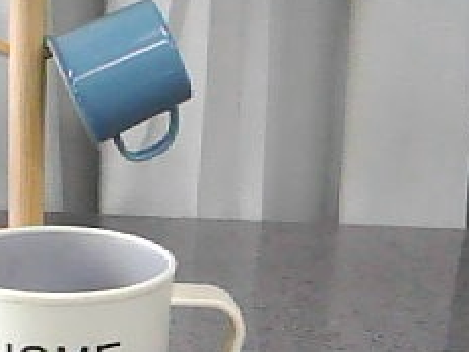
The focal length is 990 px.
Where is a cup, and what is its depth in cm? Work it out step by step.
Location: (122, 70)
Edge pixels: (75, 107), (182, 63)
Span in the image = √((182 − 75)² + (107 − 63)²) = 116 px
Physical span ≈ 6.8 cm
Distance from the camera = focal length × physical span / span in the image = 990 × 6.8 / 116 = 58.0 cm
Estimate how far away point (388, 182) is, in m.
0.74
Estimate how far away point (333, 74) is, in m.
0.74
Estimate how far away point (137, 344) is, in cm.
32.4
